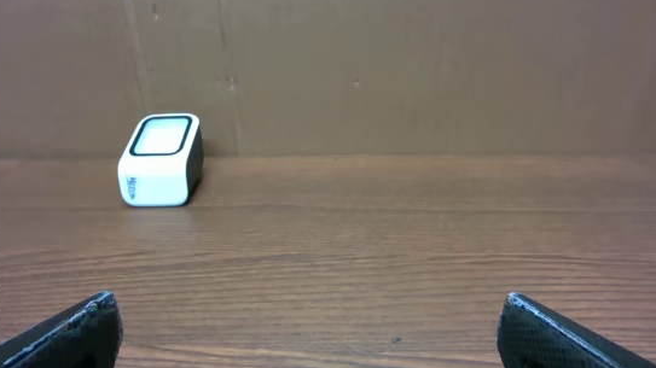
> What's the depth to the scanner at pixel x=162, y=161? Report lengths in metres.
Looking through the camera, the scanner at pixel x=162, y=161 is about 0.486 metres away.
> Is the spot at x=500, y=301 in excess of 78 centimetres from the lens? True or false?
False.
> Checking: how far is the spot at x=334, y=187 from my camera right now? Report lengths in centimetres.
The estimated depth of the spot at x=334, y=187 from the camera is 54.8 centimetres.
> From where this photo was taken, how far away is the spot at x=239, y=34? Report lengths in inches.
The z-distance from the camera to the spot at x=239, y=34 is 22.4 inches.
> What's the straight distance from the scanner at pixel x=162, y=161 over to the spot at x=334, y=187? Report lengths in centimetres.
In the real scene, the scanner at pixel x=162, y=161 and the spot at x=334, y=187 are separated by 22.9 centimetres, point to point.
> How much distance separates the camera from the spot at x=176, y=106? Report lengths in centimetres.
Measured from the camera, the spot at x=176, y=106 is 62.2 centimetres away.
